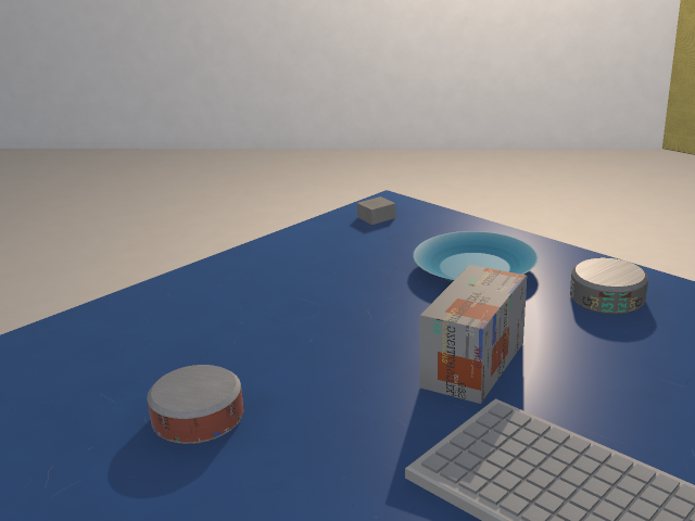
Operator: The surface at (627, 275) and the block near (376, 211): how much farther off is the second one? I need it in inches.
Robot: 10.2 in.
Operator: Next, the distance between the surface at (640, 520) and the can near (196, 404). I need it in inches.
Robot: 14.9 in.
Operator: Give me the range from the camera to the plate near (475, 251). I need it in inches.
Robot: 42.1 in.
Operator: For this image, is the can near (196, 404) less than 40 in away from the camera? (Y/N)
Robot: Y.
